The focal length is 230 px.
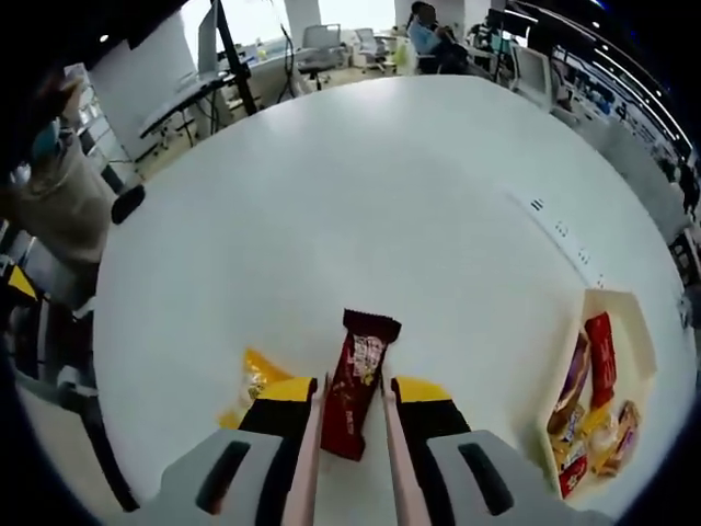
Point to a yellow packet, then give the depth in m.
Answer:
[254,378], 0.119 m

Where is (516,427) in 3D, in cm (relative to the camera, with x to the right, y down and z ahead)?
(11.6, 11.3, 10.6)

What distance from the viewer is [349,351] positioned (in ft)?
0.45

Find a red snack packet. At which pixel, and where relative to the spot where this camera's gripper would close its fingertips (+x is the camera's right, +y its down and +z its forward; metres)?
[355,384], offset (-0.011, 0.012, -0.003)

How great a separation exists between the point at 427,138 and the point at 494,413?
0.32 meters

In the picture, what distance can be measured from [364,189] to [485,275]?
0.460ft

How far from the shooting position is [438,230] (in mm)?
190

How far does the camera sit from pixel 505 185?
0.22m

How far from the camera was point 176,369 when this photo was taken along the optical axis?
141 mm

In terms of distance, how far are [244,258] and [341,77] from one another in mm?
3923

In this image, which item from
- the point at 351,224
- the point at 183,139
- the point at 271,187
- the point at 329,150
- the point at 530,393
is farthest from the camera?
the point at 183,139

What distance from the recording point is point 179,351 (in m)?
0.15

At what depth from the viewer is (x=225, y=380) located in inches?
5.46

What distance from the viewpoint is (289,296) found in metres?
0.17

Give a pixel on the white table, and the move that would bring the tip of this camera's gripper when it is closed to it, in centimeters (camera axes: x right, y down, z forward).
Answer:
(363,197), offset (-0.4, -12.5, 8.7)

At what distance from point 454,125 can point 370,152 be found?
16.8 centimetres

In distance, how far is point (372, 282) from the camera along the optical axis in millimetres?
171

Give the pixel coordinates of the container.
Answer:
(640, 335)

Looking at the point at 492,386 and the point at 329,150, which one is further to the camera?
the point at 329,150

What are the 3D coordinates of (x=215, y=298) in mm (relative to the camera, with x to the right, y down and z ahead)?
(-120, 24, 172)

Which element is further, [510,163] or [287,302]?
[510,163]
